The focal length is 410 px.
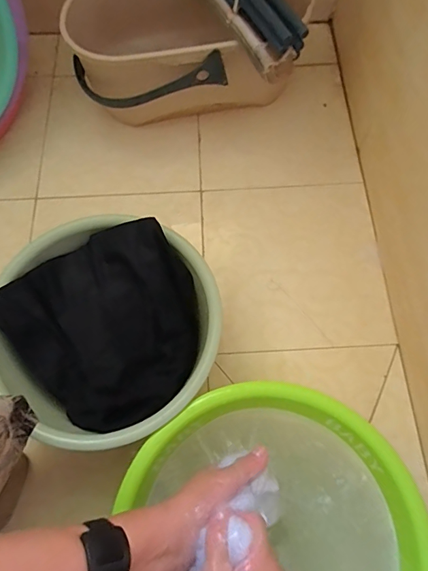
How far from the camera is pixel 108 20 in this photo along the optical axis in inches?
30.18

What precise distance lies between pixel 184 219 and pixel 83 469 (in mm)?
421

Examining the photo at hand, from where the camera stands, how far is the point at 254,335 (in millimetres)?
651

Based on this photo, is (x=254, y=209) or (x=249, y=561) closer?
(x=249, y=561)

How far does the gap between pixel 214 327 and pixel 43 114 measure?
0.583m

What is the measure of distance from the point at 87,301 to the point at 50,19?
26.44 inches

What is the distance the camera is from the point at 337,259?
69.0 centimetres

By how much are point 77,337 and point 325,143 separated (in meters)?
0.561

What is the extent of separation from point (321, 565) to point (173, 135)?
0.716m

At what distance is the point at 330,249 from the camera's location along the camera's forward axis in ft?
2.283

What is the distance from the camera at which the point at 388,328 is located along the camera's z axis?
0.647 m

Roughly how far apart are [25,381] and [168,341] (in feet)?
0.629

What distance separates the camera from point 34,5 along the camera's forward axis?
0.842 m

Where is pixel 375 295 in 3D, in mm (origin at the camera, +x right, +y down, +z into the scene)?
(261, 15, 665)

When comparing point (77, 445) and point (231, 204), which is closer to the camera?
point (77, 445)

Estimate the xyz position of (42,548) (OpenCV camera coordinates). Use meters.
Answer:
(-0.122, 0.187, 0.304)

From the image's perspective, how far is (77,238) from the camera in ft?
1.963

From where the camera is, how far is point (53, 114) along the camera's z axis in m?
0.811

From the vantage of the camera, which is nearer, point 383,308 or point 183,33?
point 383,308

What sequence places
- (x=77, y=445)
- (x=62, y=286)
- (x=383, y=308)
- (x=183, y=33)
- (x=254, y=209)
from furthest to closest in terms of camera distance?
1. (x=183, y=33)
2. (x=254, y=209)
3. (x=383, y=308)
4. (x=62, y=286)
5. (x=77, y=445)

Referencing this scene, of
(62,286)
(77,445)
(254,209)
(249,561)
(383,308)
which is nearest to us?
(249,561)

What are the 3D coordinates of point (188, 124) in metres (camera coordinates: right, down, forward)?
(-0.050, -0.313, 0.798)

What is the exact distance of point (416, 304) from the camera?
58.1 cm
